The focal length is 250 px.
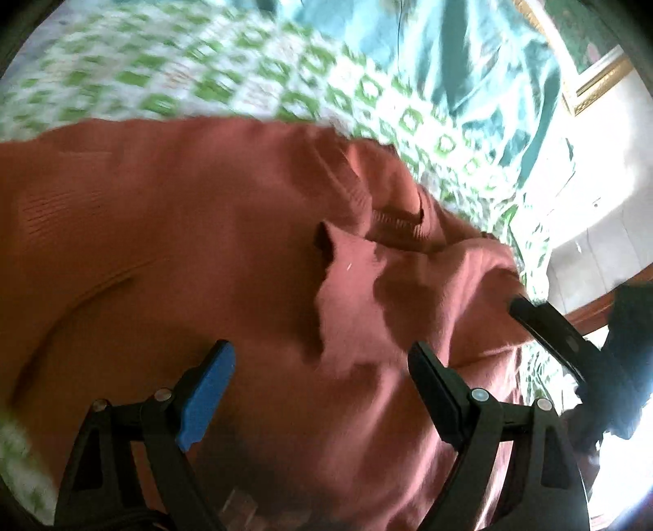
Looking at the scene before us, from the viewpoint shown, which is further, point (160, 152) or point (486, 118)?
point (486, 118)

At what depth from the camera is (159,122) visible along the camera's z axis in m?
0.123

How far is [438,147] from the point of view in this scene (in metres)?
0.316

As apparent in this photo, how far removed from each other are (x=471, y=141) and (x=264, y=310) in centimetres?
44.7

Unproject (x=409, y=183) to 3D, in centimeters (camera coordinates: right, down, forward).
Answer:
(7.5, -7.9, 19.7)

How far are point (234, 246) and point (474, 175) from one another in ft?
1.404

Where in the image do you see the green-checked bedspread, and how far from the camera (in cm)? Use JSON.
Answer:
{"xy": [310, 82], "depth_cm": 20.5}

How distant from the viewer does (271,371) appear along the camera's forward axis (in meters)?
0.115

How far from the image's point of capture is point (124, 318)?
0.090 meters

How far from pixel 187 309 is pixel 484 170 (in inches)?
19.42

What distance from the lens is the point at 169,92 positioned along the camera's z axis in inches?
5.11

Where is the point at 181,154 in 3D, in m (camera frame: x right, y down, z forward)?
(-0.086, -0.074, 0.124)

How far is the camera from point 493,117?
0.293 metres

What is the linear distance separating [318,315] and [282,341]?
0.081ft

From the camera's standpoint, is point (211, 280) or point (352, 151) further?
point (352, 151)

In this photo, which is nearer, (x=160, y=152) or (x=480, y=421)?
(x=480, y=421)

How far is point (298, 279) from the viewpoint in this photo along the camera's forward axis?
14.0 centimetres

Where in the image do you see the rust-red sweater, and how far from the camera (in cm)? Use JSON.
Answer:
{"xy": [203, 229], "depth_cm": 11.9}

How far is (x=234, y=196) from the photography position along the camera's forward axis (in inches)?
5.33
